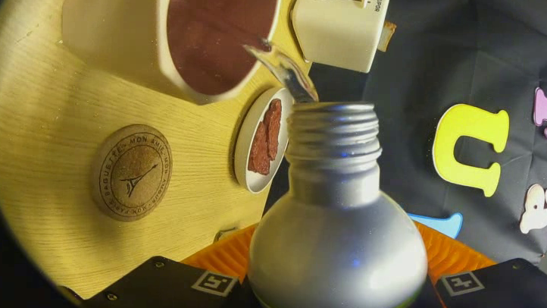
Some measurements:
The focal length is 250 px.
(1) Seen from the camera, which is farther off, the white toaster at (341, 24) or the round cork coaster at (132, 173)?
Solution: The white toaster, by depth.
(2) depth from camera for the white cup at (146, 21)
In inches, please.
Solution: The camera is 2.0 in from the white cup at (146, 21).
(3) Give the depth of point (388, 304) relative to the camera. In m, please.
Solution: Its depth is about 0.065 m.
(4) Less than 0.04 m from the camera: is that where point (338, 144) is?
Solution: no
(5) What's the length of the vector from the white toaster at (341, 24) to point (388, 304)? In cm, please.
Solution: It's about 40.5 cm.
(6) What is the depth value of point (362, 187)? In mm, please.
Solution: About 78 mm from the camera.
